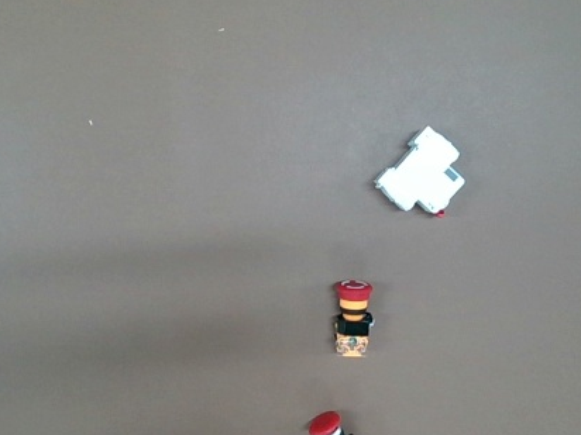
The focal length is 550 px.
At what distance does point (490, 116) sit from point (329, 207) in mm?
192

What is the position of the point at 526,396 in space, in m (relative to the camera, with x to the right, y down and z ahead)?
(0.266, 0.202, 0.597)

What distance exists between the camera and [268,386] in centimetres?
60.1

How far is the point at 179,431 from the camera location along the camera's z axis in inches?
23.89

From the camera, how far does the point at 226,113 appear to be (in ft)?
1.908

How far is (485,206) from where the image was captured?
0.583 metres

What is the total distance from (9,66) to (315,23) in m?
0.322

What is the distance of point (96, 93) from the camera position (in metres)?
0.582

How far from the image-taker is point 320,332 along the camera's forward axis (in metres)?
0.596

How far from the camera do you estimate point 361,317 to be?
22.34 inches

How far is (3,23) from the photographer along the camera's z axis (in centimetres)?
57.9

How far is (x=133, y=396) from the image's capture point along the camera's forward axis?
60.5cm

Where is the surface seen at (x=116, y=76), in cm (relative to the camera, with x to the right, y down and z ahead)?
(-18.1, -14.6, 58.1)

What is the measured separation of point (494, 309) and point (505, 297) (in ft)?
0.056

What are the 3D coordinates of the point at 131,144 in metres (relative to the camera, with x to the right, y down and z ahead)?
(-0.168, -0.077, 0.585)

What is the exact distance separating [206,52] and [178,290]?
0.253 metres

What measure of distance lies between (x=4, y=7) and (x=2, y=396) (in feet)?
1.391

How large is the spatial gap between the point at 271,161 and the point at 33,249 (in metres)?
0.279
